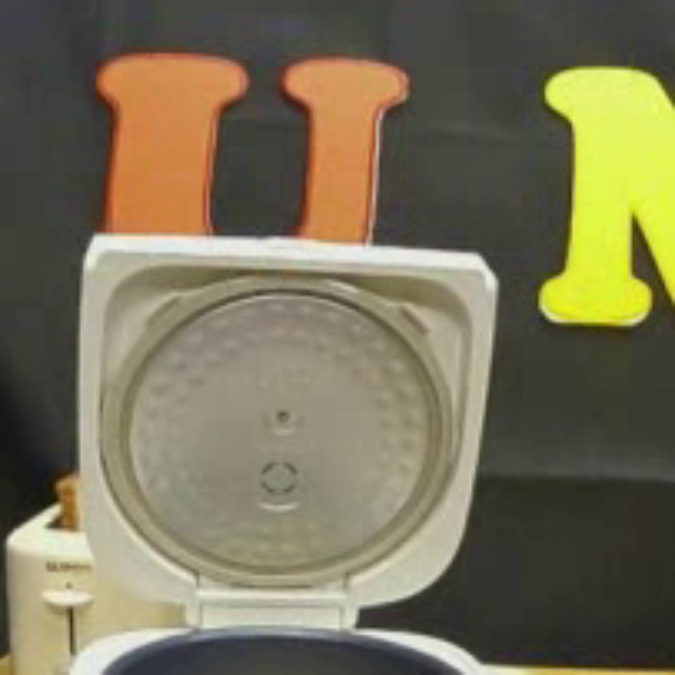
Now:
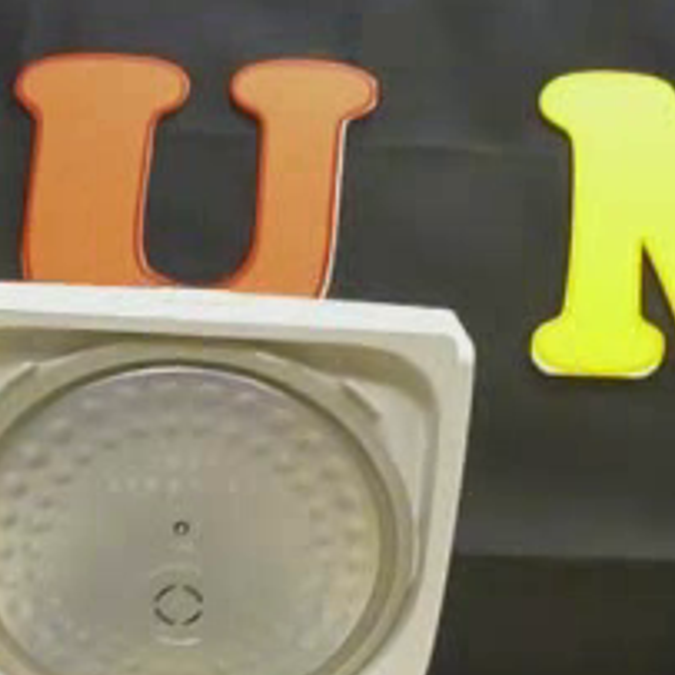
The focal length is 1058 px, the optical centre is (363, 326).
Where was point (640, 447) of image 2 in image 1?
[631, 385]
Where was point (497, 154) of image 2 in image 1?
[509, 138]
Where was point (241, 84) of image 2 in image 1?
[291, 79]
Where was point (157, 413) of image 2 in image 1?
[267, 329]
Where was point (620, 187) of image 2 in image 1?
[614, 166]
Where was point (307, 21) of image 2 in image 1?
[345, 24]
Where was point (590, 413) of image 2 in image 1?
[588, 356]
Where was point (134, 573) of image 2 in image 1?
[246, 454]
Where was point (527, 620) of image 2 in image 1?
[534, 528]
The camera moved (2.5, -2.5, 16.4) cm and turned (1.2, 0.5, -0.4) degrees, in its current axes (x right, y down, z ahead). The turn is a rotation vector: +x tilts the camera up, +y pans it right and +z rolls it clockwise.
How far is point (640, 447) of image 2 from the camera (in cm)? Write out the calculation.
Match in image 1: (631, 385)
Lens distortion: too large to triangulate
Estimated depth ≈ 87.5 cm
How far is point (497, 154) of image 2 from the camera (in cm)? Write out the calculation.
Match in image 1: (509, 138)
Lens distortion: too large to triangulate
Estimated depth ≈ 89.8 cm
